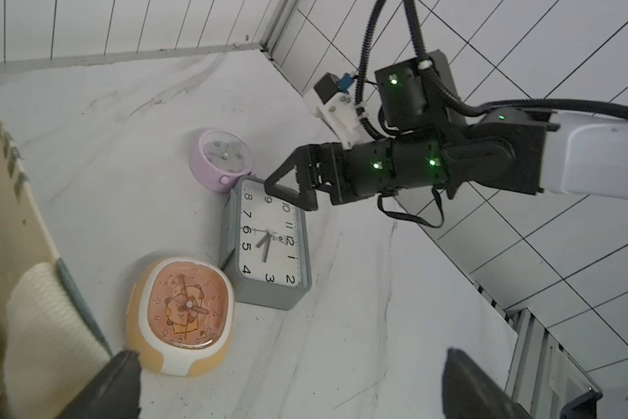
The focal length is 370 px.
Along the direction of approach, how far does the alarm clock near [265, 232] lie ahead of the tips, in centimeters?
30.2 cm.

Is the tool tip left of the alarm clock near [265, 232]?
no

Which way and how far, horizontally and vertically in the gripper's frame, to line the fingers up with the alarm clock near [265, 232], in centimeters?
2.0 cm left and 19.6 cm down.

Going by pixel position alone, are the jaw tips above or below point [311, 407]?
Above.

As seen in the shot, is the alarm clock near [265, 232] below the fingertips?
No.

